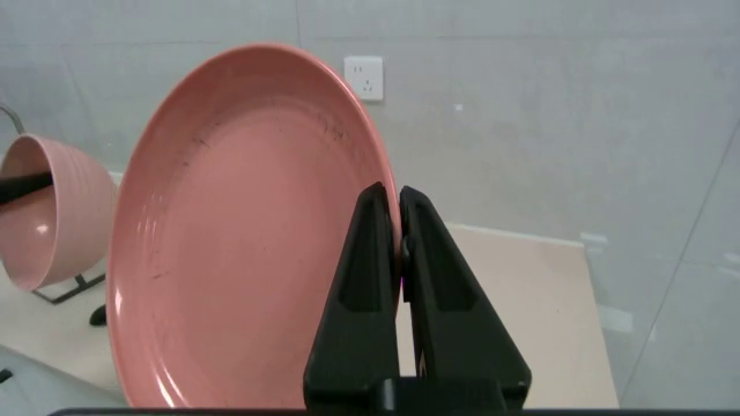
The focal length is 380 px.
Check whether the distance from the camera to the spot at (259, 89) exceeds 30 cm. Yes or no?
No.
Check whether the distance from the camera to the spot at (187, 252) exceeds 12 cm. Yes or no?
Yes.
Check whether the distance from the camera to the spot at (313, 97) exceeds 7 cm. Yes or no?
Yes.
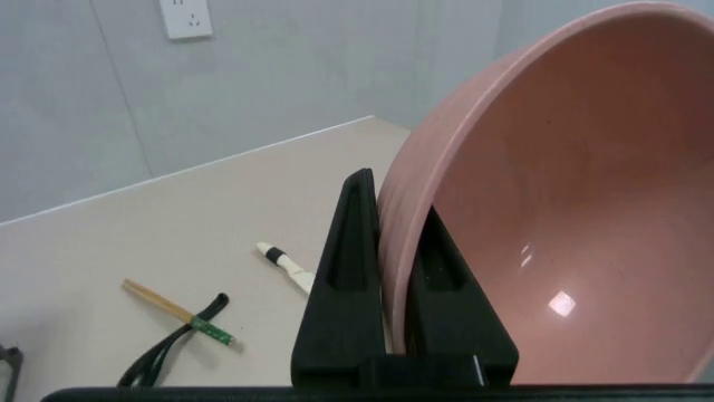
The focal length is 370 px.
Check whether the distance from the camera to the spot at (247, 133) exceeds 210 cm. Yes or no?
No.
Check whether the distance from the camera to the spot at (271, 36) exceeds 110 cm. Yes or no?
No.
Check whether the distance from the camera to the spot at (405, 46) exceeds 200 cm. Yes or no?
No.
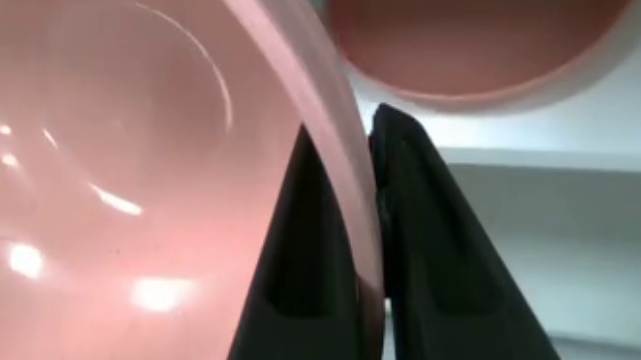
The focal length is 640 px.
Check whether the distance from the camera to the spot at (188, 246) exceeds 30 cm. Yes or no?
No.
Check whether the distance from the camera to the spot at (601, 126) exceeds 60 cm. Yes or no?
No.
Check whether the distance from the camera to the spot at (376, 14) exceeds 69 cm. Yes or no?
No.
